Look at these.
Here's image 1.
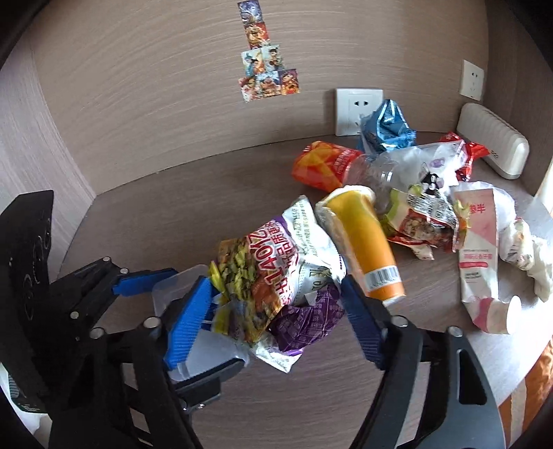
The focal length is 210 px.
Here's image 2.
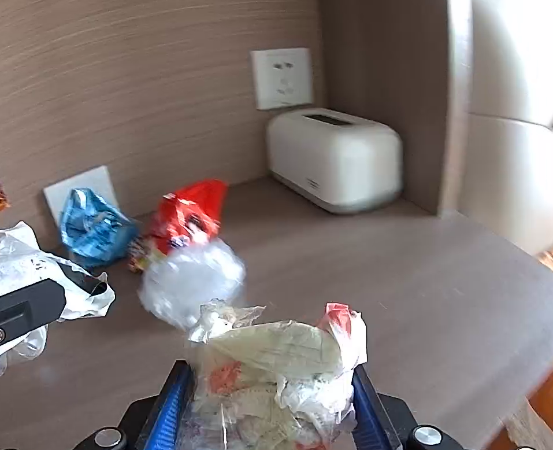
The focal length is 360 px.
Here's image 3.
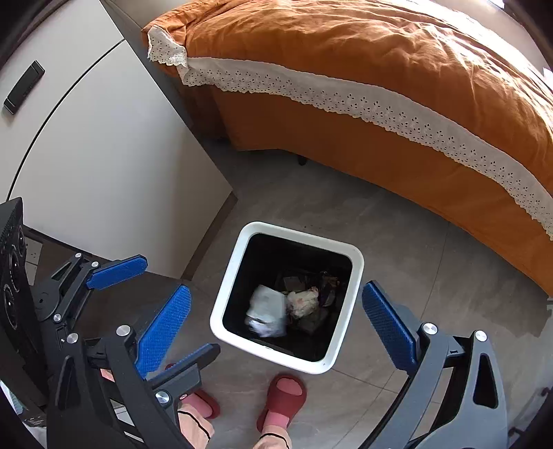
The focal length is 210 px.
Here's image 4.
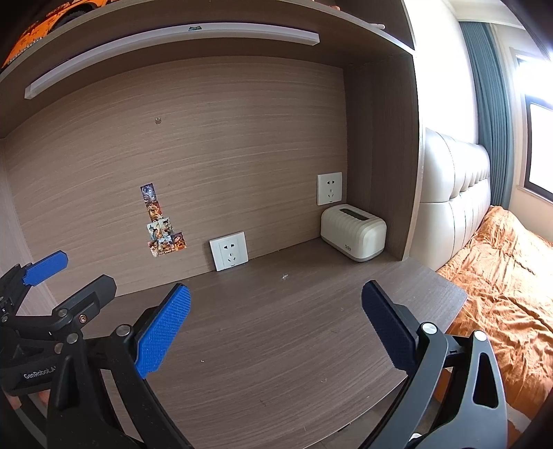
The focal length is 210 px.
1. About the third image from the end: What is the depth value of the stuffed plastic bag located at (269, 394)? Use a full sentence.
The image puts the stuffed plastic bag located at (269, 394) at a depth of 0.082 m.
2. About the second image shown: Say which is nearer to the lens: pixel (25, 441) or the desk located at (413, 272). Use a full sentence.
Looking at pixel (25, 441) and the desk located at (413, 272), what sits nearer the lens is pixel (25, 441).
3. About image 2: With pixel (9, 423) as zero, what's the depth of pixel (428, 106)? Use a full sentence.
Depth-wise, pixel (428, 106) exceeds pixel (9, 423) by 0.169 m.
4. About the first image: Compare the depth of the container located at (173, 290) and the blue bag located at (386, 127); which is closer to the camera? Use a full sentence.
Checking the container located at (173, 290) against the blue bag located at (386, 127), the one with less depth is the container.
